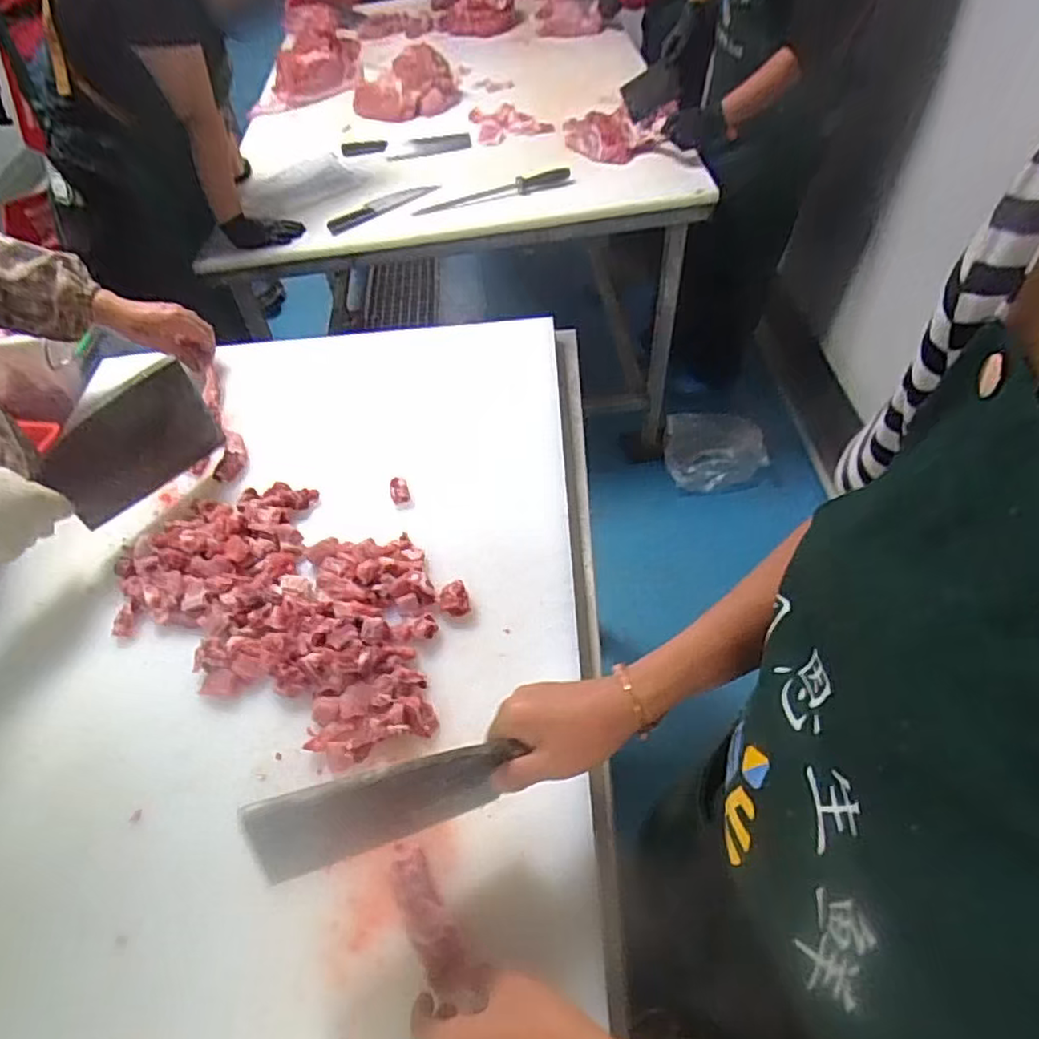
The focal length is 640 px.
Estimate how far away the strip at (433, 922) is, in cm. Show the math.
Opposite edges: (406, 843), (469, 1013)
Actual size: about 15.3 cm
Apparent size = sqrt((469 - 406)^2 + (1013 - 843)^2) = 181 px
Depth = focal length * actual size / apparent size = 640 * 15.3 / 181 = 54.1 cm
